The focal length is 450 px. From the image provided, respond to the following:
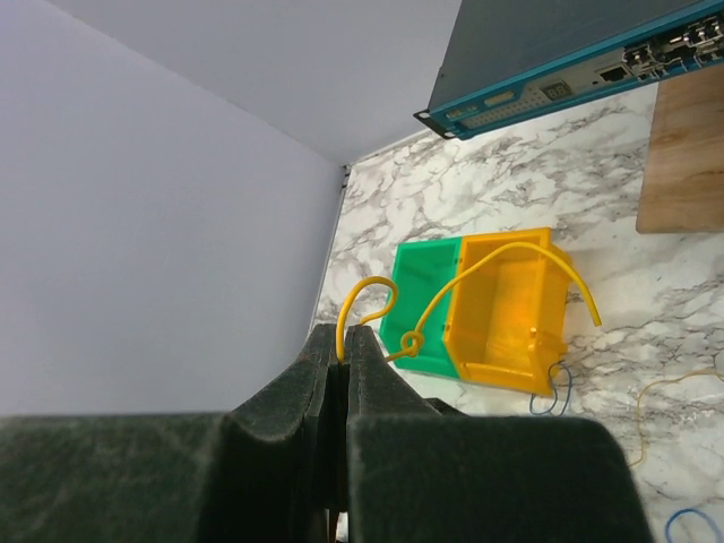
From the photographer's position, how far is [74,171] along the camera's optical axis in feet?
2.37

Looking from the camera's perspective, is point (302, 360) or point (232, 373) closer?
point (302, 360)

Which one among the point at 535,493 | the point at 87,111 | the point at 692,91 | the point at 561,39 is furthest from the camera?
the point at 87,111

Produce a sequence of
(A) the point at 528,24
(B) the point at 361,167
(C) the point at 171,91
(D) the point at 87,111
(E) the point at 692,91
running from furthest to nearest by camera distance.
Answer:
(B) the point at 361,167 > (C) the point at 171,91 > (D) the point at 87,111 > (E) the point at 692,91 > (A) the point at 528,24

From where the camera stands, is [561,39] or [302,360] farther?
[561,39]

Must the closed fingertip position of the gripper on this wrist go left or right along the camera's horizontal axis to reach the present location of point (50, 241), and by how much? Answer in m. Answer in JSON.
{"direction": "left", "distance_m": 0.493}

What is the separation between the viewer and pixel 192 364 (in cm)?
82.4

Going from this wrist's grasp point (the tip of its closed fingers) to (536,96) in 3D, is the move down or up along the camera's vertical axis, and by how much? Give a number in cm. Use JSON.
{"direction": "up", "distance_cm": 13.9}

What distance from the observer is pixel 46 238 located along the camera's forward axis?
2.274 feet

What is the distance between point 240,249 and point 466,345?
528mm

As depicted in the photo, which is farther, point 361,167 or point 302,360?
point 361,167

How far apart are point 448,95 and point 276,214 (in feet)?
2.20

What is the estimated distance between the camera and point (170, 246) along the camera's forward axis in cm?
81.3

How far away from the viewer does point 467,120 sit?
1.142 ft

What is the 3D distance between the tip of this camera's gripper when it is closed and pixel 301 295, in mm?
844

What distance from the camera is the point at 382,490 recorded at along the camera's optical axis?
3.0cm

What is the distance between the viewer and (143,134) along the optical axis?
79.6 centimetres

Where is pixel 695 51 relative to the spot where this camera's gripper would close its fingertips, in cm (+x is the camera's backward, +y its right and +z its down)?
(-7.2, 17.2, -13.2)

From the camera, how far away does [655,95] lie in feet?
1.74

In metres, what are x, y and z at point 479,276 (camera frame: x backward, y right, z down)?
(-0.583, 0.150, 0.003)

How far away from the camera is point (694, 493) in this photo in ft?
1.27

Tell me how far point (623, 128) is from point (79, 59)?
844 mm

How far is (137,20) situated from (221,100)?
0.20 metres

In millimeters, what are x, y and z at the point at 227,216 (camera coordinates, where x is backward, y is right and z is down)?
(-887, -274, -115)

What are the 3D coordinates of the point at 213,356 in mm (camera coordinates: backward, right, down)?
(-850, -291, 159)

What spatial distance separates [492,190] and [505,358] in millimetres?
260

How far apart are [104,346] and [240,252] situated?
0.970 ft
